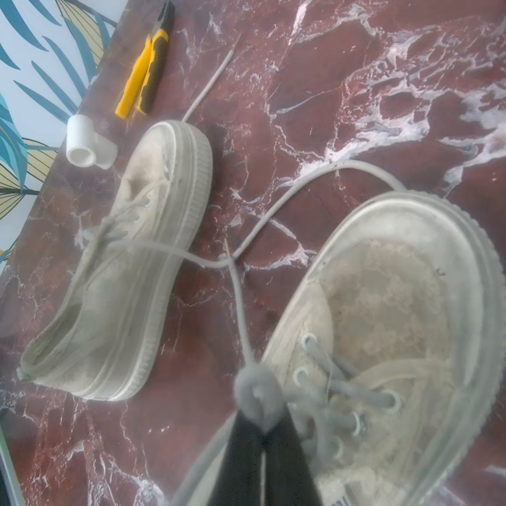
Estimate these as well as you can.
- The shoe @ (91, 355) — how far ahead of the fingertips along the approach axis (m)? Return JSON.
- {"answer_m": 0.108}
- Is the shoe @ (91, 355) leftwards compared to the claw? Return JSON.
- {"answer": true}
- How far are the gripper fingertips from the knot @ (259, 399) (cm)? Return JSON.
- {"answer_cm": 1.1}
